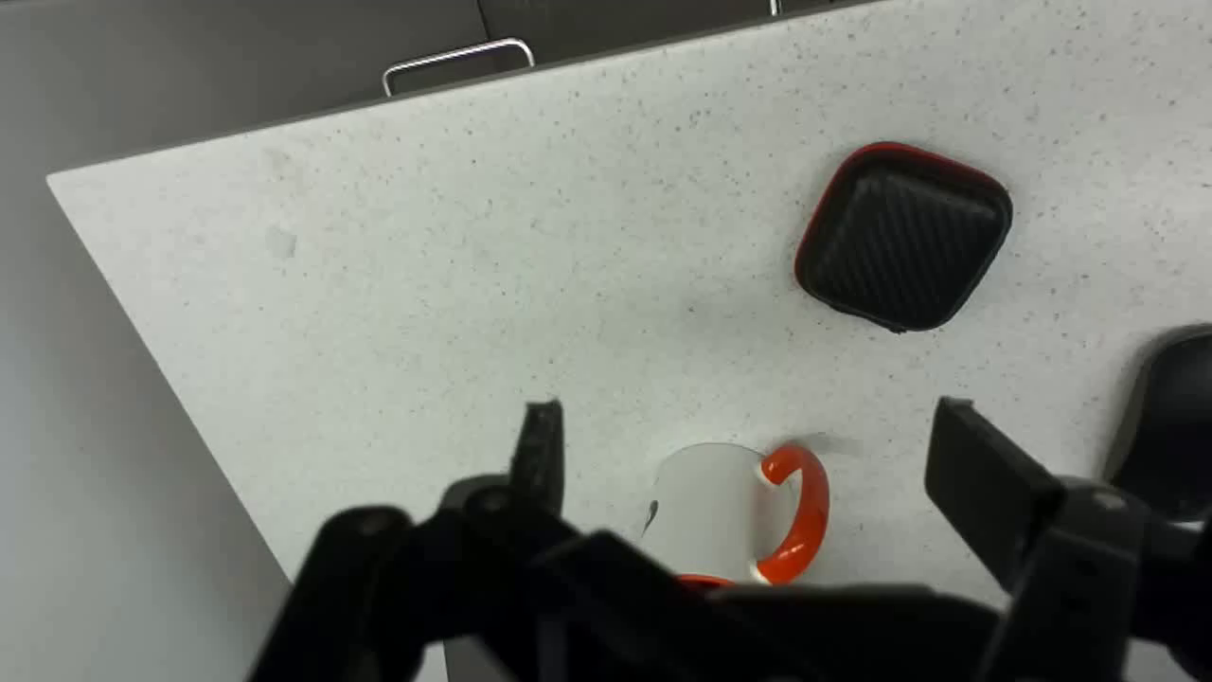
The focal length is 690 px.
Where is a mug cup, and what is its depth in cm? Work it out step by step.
Position in the image: (711, 503)
Opposite edges: (650, 514), (829, 511)
Size in the image = √((829 - 650)² + (514 - 511)²) = 179 px
Real size ≈ 9.4 cm
Distance = focal length · real size / size in the image = 690 · 9.4 / 179 = 36.2 cm
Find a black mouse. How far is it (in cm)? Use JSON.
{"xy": [1169, 426], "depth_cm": 31.5}
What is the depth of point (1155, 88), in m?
0.26
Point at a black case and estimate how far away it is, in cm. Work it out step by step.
Position in the image: (905, 242)
Opposite edges: (818, 203), (985, 273)
Size in the image = √((985 - 818)² + (273 - 203)²) = 181 px
Real size ≈ 7.2 cm
Distance = focal length · real size / size in the image = 690 · 7.2 / 181 = 27.4 cm
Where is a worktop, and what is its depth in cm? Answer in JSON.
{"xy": [426, 313], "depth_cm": 39.8}
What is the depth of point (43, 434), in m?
0.47
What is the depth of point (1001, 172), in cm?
28.9
